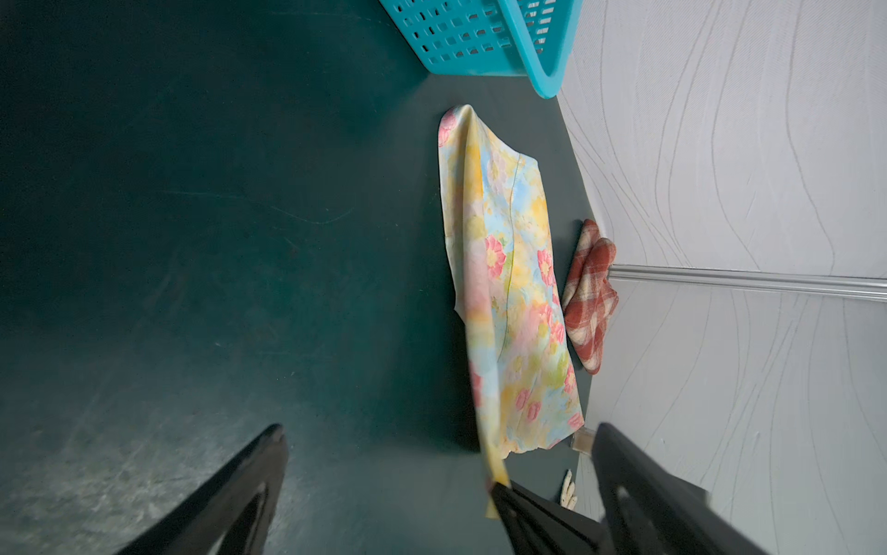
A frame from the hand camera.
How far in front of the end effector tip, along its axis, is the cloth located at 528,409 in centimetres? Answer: 20.5
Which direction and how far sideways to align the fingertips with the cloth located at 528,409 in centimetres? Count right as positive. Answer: 11.3
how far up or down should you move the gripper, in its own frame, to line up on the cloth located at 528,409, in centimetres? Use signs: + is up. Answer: -22.8
